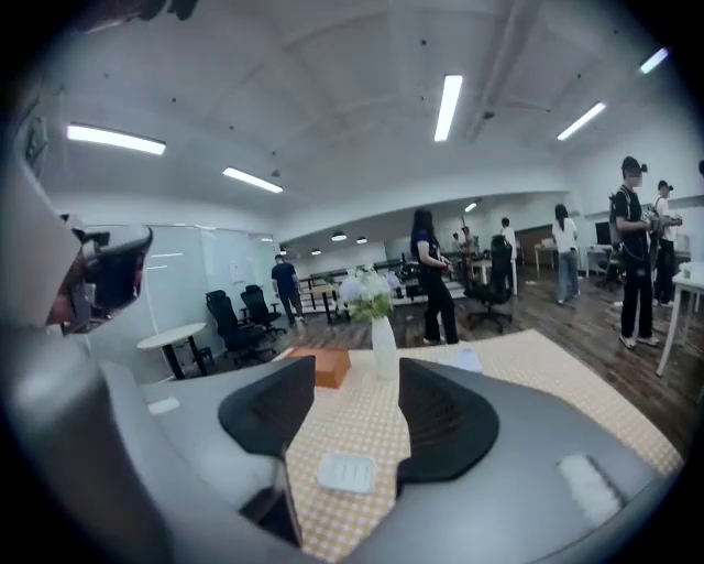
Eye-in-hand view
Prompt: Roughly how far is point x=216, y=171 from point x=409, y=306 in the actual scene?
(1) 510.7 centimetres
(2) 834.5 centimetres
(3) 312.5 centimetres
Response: (1) 510.7 centimetres

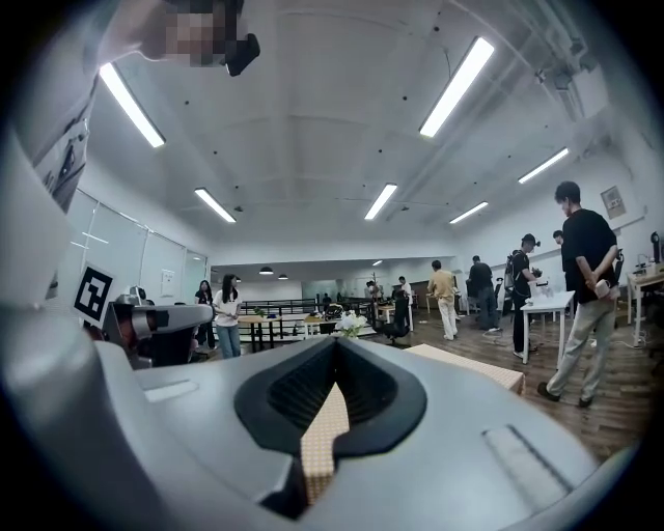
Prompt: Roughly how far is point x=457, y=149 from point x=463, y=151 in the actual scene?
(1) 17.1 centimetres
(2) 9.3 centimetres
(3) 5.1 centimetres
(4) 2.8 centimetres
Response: (1) 17.1 centimetres

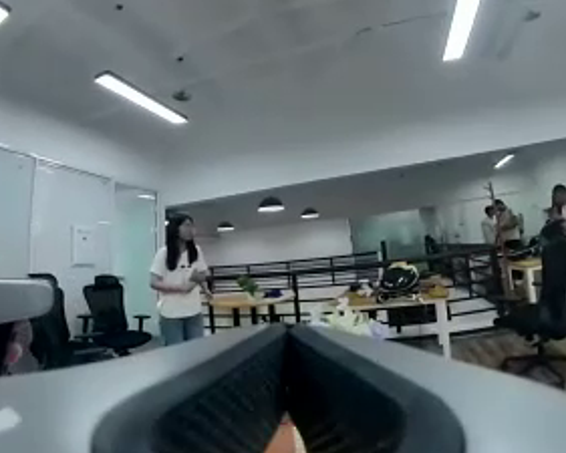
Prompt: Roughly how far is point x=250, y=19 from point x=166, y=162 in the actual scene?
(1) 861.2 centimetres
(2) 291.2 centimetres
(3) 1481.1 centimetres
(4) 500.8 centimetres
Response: (2) 291.2 centimetres

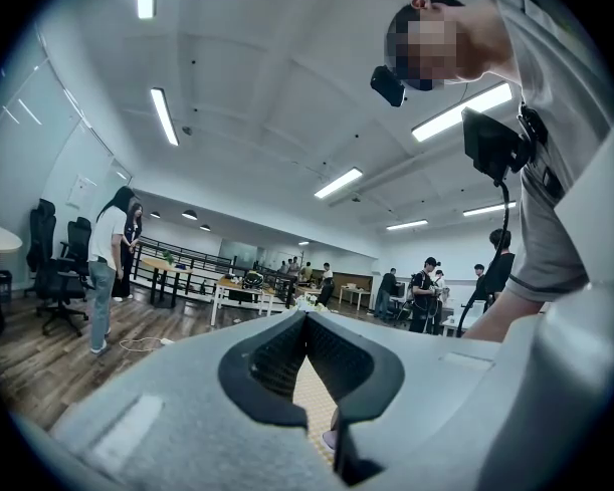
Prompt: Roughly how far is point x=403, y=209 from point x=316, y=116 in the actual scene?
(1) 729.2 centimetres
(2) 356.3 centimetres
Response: (2) 356.3 centimetres

